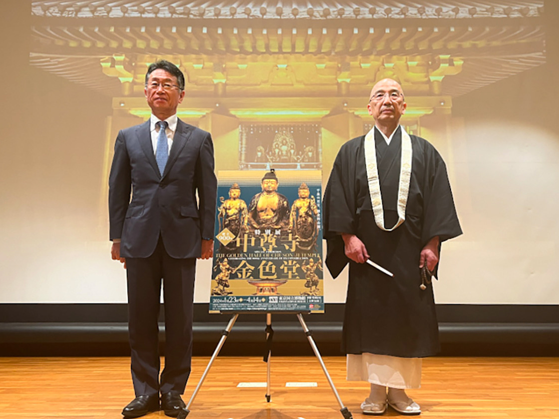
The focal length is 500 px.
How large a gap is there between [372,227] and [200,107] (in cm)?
248

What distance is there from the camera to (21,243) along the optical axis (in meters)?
4.41

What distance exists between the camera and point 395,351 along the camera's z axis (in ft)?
7.87

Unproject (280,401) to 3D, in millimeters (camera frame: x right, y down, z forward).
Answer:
(3, 1040, 2684)

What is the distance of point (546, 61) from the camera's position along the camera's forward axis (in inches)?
176

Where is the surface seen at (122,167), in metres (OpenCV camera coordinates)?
(-0.79, -0.21, 2.53)

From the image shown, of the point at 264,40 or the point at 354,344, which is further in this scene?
the point at 264,40

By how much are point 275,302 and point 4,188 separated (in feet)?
10.8

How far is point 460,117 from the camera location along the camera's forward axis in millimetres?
4420

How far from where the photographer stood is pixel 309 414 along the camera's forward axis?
2.41m

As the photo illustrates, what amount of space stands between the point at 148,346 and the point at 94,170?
2.46 m

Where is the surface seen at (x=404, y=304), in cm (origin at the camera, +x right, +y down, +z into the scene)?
(62, 47, 244)

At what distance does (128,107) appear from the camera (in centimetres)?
449

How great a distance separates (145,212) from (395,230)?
1.24 metres

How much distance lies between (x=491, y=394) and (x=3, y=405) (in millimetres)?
2717

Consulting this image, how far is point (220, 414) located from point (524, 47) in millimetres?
4068

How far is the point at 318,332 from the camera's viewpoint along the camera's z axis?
13.6 feet

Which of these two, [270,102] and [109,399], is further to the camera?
[270,102]

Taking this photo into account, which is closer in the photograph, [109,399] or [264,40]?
[109,399]

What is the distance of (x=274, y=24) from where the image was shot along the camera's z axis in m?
4.54

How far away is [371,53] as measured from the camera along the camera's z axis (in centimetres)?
448
